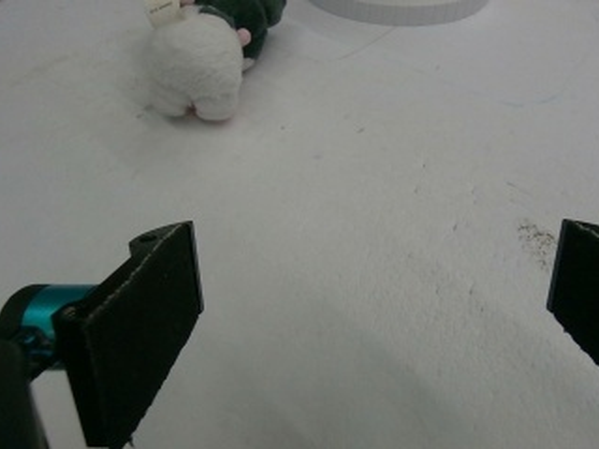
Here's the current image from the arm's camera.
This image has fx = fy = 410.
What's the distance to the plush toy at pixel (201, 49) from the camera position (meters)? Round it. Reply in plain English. Looking through the camera, the plush toy at pixel (201, 49) is about 0.20 m away.
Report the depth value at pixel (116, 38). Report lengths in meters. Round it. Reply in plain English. In this image, the depth of pixel (116, 38) is roughly 0.31 m.
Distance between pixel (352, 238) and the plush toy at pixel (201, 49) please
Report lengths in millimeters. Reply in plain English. The straight-line distance between pixel (352, 238) and the plush toy at pixel (201, 49) is 118 mm.
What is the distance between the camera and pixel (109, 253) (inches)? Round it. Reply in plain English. Pixel (109, 253) appears at a camera distance of 7 in.
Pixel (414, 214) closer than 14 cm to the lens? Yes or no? No
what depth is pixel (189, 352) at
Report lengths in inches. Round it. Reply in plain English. Seen from the camera, pixel (189, 352) lies at a depth of 6 in.
